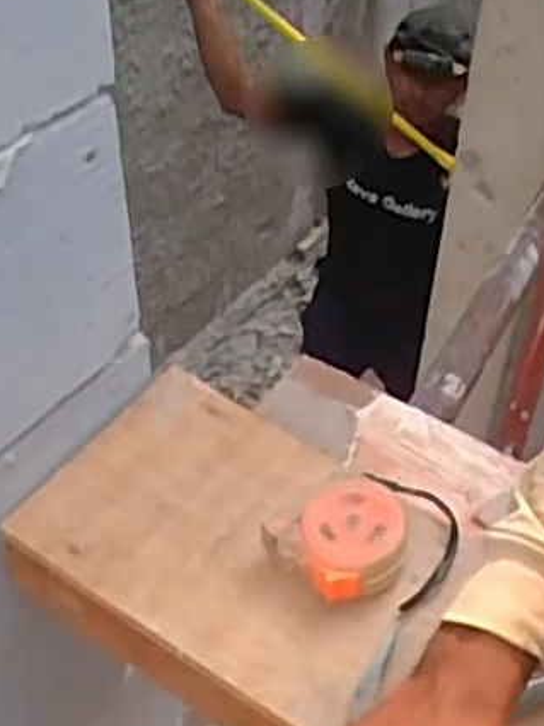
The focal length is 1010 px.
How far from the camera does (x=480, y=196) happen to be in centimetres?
157.9

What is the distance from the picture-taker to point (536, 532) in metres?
0.441

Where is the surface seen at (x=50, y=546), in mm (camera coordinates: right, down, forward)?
(-146, 123, 691)

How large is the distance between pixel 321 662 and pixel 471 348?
1.340 feet

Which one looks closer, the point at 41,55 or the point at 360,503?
the point at 41,55

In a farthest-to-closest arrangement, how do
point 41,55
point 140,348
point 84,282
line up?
point 140,348
point 84,282
point 41,55

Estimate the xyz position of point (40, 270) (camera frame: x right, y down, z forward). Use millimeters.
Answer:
(-137, -55, 626)

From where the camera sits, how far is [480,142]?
4.934 feet

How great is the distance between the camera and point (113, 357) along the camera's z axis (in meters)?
0.731

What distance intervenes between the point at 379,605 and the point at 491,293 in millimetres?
456

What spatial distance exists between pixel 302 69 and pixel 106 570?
1550 millimetres

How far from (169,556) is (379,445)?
0.759 feet

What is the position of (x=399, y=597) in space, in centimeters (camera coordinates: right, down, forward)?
(8.4, 15.3, 65.0)

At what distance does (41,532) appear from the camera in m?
0.693

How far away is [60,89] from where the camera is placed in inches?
22.45

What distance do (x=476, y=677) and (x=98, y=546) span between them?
32.6 cm

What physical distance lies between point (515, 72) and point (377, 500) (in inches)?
36.48

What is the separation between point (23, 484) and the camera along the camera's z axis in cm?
70.2

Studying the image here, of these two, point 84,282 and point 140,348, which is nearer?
point 84,282

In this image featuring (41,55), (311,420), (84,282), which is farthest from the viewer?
(311,420)

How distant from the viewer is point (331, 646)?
0.629m

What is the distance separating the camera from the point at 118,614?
0.662m
